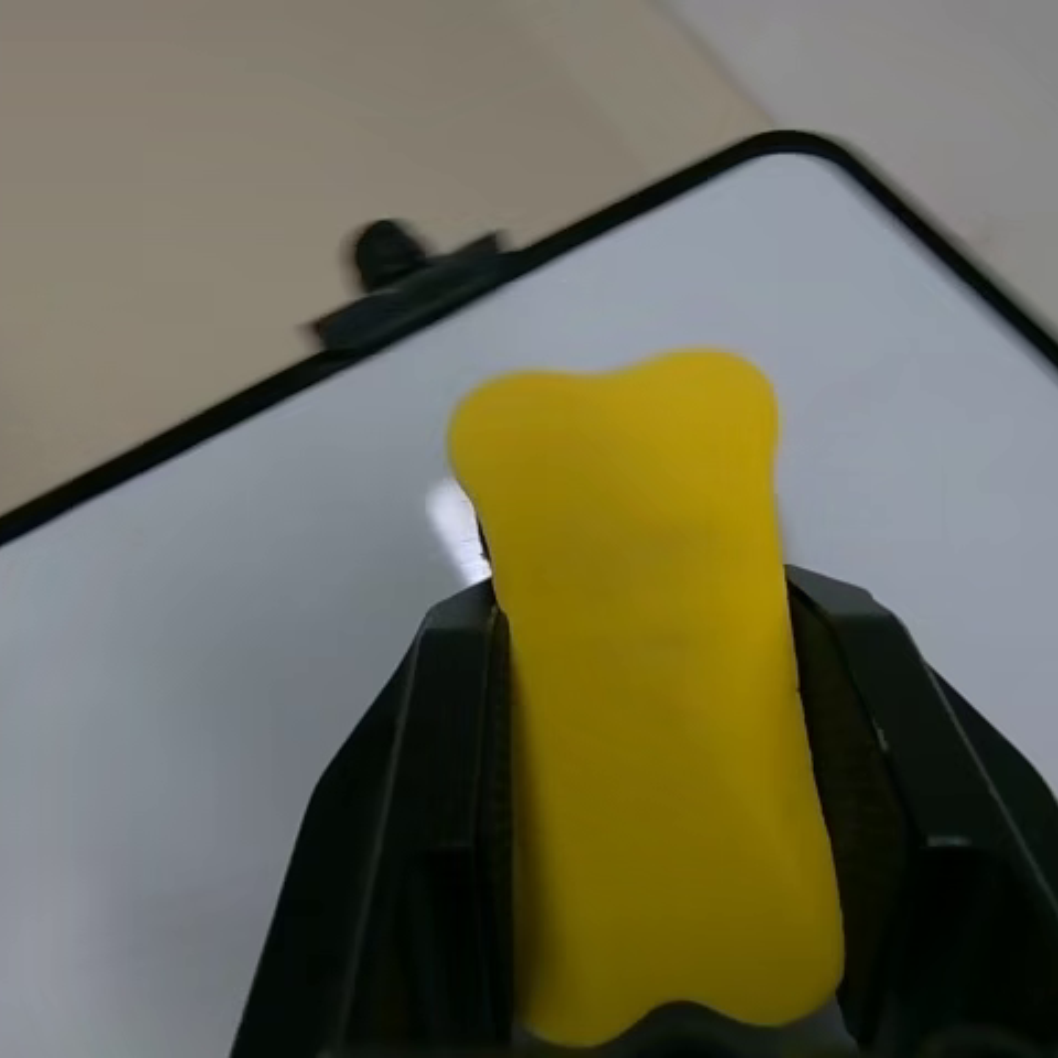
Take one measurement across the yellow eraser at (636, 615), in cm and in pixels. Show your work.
Real span: about 6.1 cm
Edges: (607, 373), (683, 999)
Apparent span = sqrt((683 - 607)^2 + (999 - 373)^2) = 631 px
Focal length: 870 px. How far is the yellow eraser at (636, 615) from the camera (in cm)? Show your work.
Depth = focal length * real span / apparent span = 870 * 6.1 / 631 = 8.4 cm
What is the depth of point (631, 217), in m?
0.137
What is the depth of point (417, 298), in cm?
12.1
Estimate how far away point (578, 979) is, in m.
0.075
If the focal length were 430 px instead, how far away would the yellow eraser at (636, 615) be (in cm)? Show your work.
Depth = focal length * real span / apparent span = 430 * 6.1 / 631 = 4.2 cm
